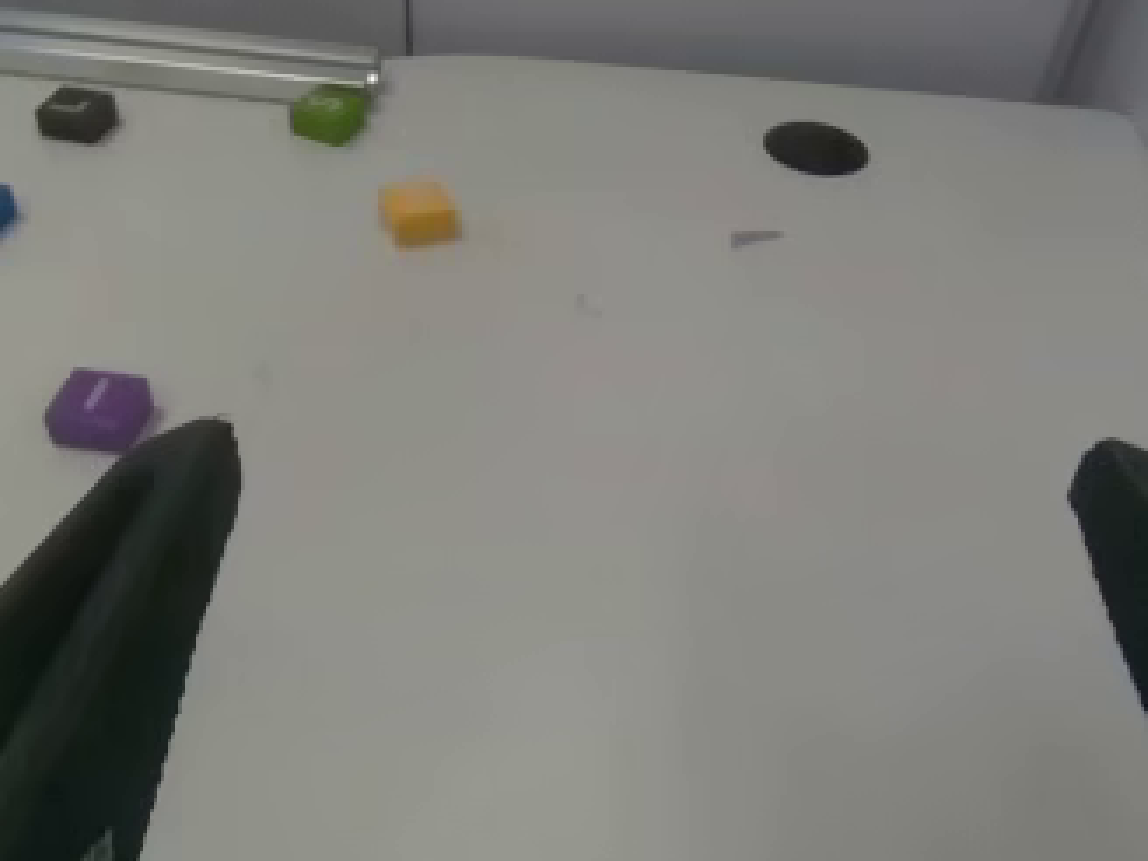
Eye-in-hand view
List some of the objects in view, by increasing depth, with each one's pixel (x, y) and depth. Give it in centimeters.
- purple letter block: [99, 411]; 42.7 cm
- yellow block: [411, 211]; 53.2 cm
- black letter block: [71, 113]; 57.3 cm
- green block: [330, 113]; 58.9 cm

